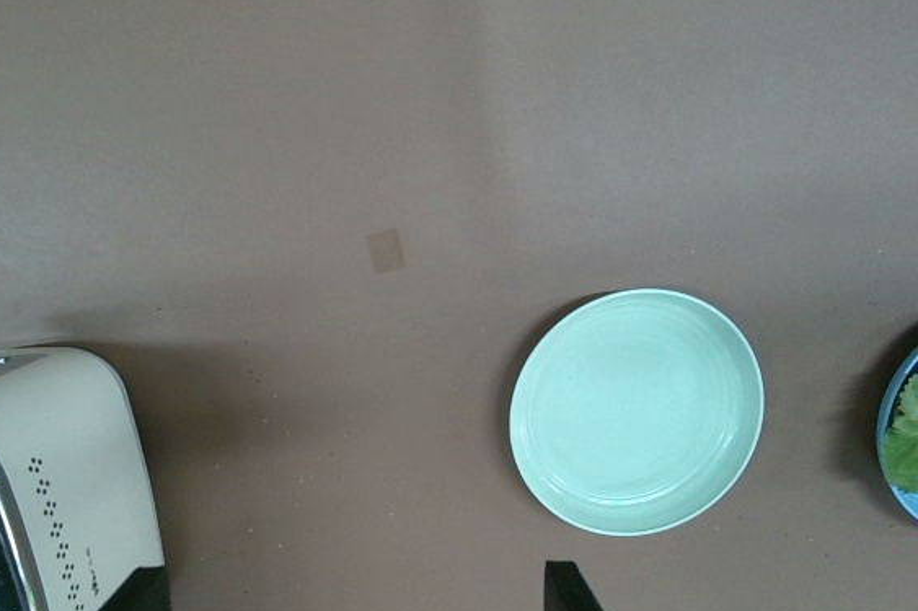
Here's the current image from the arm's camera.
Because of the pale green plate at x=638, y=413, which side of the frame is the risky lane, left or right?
right
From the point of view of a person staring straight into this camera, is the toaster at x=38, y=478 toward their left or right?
right
